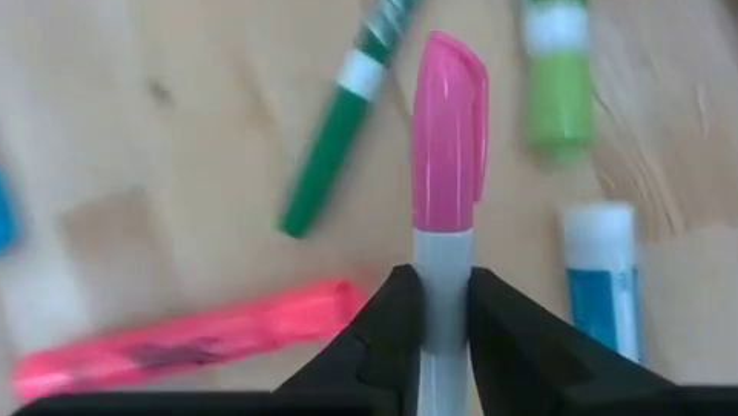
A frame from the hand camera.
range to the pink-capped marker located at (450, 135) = 9 cm
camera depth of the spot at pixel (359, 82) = 14 cm
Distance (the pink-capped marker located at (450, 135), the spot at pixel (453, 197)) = 1 cm
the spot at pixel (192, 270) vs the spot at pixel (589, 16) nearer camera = the spot at pixel (589, 16)
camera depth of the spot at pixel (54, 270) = 18 cm
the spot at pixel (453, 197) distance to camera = 9 cm
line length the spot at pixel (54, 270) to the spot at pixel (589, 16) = 19 cm
